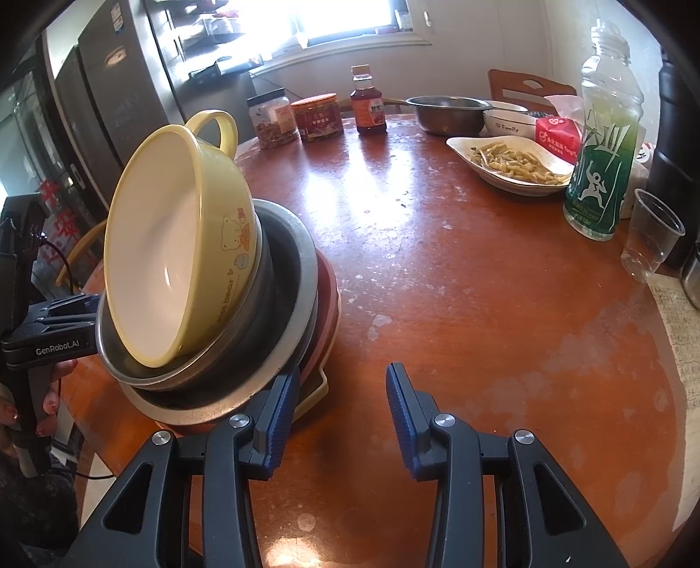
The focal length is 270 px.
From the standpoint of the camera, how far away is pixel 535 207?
0.757 ft

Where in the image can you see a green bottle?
(603, 144)

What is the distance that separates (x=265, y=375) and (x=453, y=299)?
0.14 m

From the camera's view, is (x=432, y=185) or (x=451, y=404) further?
(x=432, y=185)

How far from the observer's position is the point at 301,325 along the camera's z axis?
117 millimetres

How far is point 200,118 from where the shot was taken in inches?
3.25

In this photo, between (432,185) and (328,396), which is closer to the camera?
(328,396)

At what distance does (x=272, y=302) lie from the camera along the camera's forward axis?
0.13 meters

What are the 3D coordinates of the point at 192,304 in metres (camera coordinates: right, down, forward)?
(-0.050, 0.002, 0.079)

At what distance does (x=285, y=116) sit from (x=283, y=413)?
0.62m

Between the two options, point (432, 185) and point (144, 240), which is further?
point (432, 185)

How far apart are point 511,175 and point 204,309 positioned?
0.33 m

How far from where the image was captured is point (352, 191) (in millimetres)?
308

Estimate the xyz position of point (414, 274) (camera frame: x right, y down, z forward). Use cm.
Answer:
(5.2, -1.8, 20.2)

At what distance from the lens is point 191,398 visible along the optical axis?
0.339 feet

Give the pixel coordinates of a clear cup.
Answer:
[649,236]

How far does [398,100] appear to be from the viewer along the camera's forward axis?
1.00m

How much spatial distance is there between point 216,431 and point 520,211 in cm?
30.6

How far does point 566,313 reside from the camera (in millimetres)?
148
